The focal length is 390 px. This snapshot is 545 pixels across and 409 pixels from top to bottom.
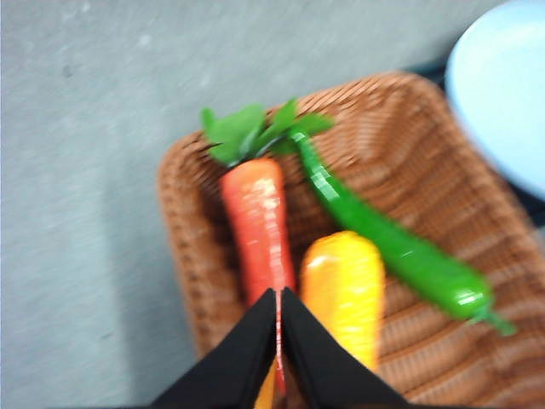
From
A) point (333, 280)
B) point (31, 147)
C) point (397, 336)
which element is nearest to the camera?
point (333, 280)

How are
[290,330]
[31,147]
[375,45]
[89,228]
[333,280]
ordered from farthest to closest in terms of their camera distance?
[375,45]
[31,147]
[89,228]
[333,280]
[290,330]

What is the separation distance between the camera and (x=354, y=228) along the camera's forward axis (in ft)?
0.837

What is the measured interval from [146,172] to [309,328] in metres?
0.265

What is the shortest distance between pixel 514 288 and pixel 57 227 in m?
0.325

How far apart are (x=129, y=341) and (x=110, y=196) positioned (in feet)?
0.384

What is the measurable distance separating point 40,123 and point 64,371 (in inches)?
8.55

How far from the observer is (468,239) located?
0.253 metres

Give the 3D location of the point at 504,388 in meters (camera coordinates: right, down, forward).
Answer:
(0.138, 0.115, 0.241)

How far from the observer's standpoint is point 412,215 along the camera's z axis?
0.949ft

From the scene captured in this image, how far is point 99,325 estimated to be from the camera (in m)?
0.274

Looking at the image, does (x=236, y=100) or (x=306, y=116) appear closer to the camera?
(x=306, y=116)

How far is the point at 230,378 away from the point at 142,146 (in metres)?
0.296

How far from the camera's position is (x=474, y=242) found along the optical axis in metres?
0.249

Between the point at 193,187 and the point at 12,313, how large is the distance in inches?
6.48

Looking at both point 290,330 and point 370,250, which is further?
point 370,250

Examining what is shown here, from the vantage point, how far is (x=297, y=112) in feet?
0.843

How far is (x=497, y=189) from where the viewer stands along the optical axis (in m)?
0.235

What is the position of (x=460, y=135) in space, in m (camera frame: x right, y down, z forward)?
(0.114, -0.045, 0.252)

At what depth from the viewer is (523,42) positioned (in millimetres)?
361

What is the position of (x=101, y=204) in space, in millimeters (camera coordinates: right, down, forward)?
(-147, 0, 313)

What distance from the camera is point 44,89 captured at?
1.197 feet
